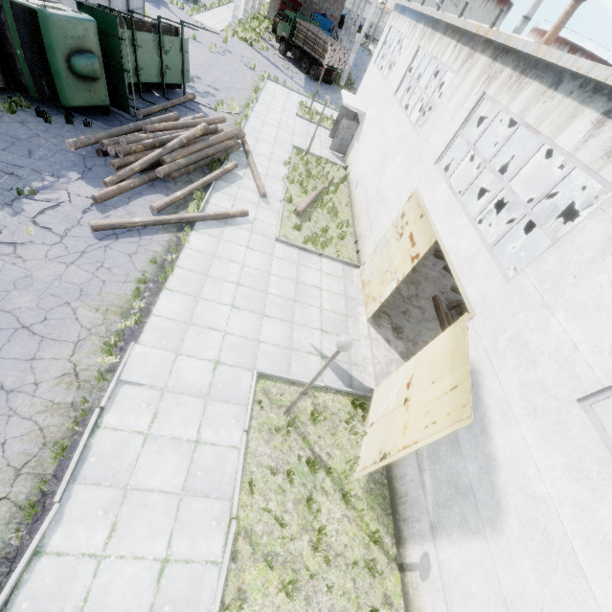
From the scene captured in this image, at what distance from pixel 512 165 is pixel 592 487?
99.1ft

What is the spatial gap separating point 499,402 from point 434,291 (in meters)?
9.43

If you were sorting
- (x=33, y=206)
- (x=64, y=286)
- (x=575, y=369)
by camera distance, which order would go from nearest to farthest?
(x=575, y=369)
(x=64, y=286)
(x=33, y=206)

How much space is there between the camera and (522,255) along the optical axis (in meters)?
21.9

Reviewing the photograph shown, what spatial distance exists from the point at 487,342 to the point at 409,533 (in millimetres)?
4436

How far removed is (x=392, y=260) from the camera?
10603 mm

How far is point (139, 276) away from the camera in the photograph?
29.1ft

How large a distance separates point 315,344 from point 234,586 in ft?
19.4

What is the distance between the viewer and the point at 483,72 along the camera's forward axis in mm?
8628

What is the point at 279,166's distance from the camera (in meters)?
16.7

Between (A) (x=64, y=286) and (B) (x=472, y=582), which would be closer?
(B) (x=472, y=582)

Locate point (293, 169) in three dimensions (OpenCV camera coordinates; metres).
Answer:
(-0.68, -7.49, 16.74)

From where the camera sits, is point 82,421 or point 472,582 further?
point 82,421

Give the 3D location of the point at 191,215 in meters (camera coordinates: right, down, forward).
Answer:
(-4.11, -3.22, 10.95)

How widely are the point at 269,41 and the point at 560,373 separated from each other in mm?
46928

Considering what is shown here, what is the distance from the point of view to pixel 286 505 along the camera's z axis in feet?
21.6

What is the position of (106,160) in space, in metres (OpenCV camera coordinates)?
(-7.57, -5.53, 11.62)

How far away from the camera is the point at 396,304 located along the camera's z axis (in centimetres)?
1251

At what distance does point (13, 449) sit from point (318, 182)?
1628 cm

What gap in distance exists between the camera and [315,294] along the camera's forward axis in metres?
11.2

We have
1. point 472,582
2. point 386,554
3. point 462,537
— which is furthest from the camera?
point 386,554

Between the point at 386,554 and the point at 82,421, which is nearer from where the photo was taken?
the point at 82,421

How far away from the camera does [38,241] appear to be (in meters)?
8.35
